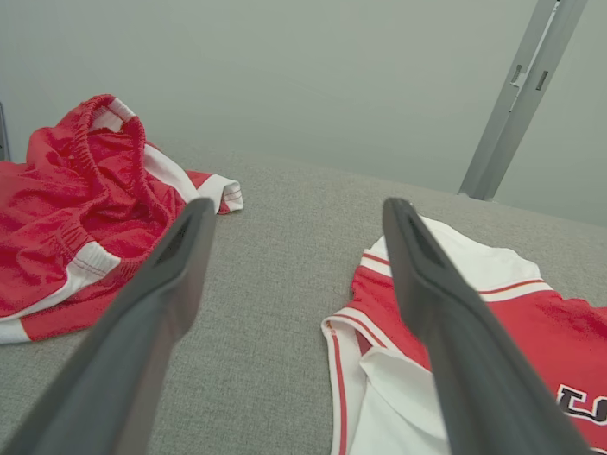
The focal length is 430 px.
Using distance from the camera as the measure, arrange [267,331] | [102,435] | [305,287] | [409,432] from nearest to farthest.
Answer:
[102,435] → [409,432] → [267,331] → [305,287]

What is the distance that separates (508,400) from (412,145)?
0.791m

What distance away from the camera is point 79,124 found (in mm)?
329

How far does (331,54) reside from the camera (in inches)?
28.77

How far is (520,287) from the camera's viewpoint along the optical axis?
360 mm

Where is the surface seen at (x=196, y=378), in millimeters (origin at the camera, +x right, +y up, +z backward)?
(-64, -90, -257)

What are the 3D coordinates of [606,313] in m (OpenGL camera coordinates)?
(0.248, -0.070, -0.357)

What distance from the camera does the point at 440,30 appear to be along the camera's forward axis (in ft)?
2.309

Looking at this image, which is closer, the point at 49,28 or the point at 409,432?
the point at 409,432

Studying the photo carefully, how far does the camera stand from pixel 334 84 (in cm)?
75.7

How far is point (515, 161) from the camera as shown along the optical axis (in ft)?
2.714

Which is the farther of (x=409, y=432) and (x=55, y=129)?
(x=55, y=129)

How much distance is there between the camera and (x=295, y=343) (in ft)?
0.952

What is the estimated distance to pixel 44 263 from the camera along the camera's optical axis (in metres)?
0.259

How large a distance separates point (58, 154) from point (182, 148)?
194mm

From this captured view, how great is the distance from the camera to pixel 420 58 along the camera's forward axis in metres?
0.727

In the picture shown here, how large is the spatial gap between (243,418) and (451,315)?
20.1 centimetres

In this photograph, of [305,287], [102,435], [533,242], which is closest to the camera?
[102,435]

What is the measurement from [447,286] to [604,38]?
854mm

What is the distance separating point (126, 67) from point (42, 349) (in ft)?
2.154

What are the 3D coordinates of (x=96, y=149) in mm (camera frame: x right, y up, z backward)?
(-182, 68, -357)

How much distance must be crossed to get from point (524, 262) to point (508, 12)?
51.2 cm
